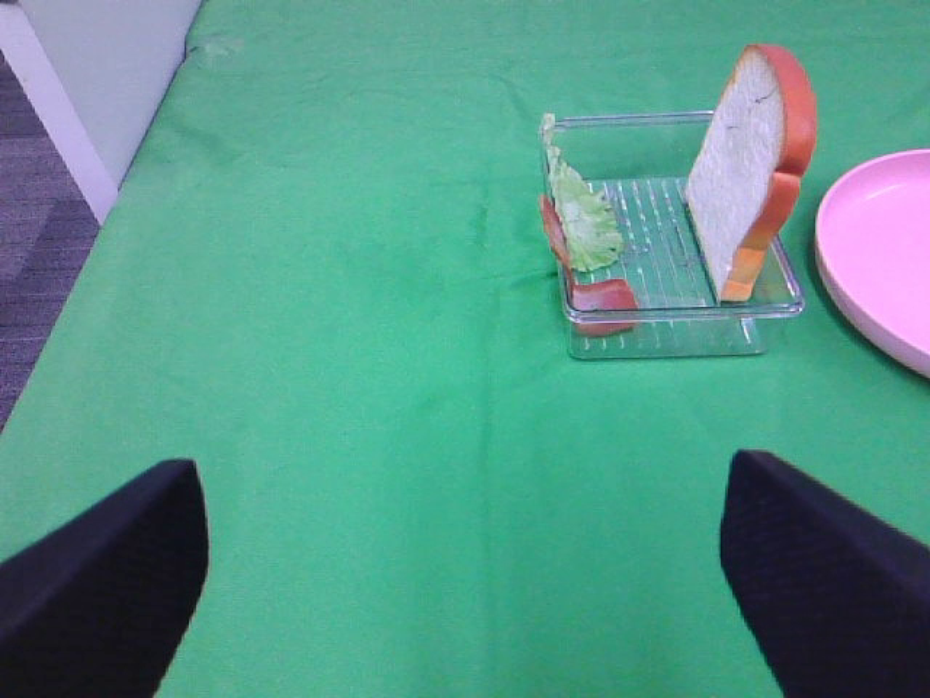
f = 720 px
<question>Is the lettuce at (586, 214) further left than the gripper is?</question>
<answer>no</answer>
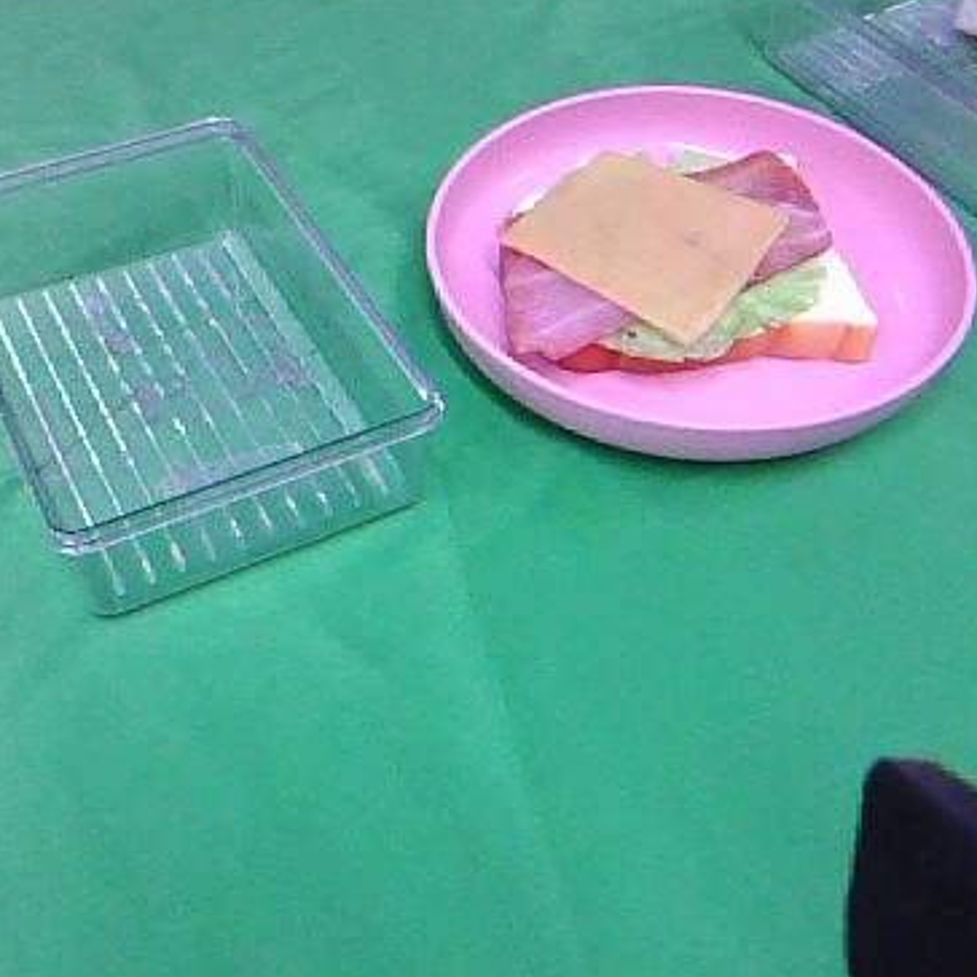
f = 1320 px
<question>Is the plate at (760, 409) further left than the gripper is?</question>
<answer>no</answer>
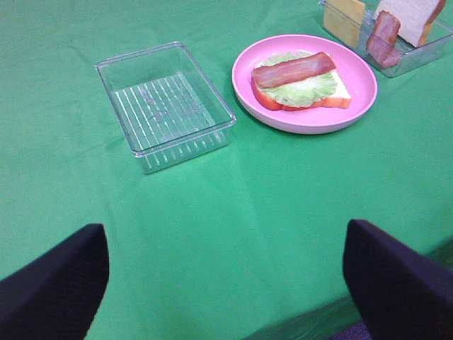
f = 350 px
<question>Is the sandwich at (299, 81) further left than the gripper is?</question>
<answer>no</answer>
